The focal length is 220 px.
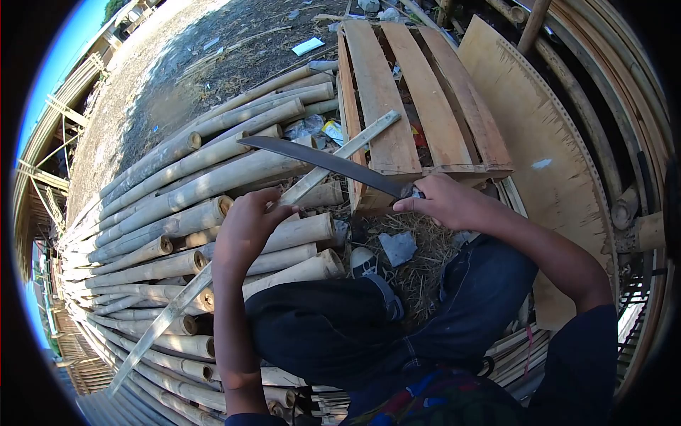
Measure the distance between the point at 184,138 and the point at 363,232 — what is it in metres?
0.912

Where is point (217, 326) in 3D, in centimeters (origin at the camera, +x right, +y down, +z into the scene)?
(-18.3, 16.3, 23.1)

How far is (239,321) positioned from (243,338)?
0.031m

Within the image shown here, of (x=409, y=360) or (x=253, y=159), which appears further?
(x=253, y=159)

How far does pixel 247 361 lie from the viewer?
0.239 m

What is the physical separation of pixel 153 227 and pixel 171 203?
0.418 ft

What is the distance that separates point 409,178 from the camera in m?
0.363

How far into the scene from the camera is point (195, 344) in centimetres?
43.1

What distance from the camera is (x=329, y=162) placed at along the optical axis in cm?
32.3

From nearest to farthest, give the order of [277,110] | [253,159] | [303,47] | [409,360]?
[409,360] → [253,159] → [277,110] → [303,47]

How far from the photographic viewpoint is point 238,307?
23.0cm

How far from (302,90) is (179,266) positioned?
2.633 feet

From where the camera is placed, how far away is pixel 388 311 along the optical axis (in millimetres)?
529

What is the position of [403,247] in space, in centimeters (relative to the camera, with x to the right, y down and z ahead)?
(17.2, 12.0, 66.7)

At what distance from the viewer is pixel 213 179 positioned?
561 mm

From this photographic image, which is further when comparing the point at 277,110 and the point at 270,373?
the point at 277,110

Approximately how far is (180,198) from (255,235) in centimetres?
58.5

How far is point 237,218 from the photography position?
0.236m

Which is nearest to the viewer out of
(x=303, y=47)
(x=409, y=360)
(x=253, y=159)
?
(x=409, y=360)

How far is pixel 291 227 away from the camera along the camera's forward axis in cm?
56.8

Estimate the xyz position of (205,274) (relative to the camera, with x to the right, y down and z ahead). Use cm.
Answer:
(-20.4, 9.3, 25.3)

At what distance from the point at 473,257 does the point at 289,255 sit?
458 millimetres
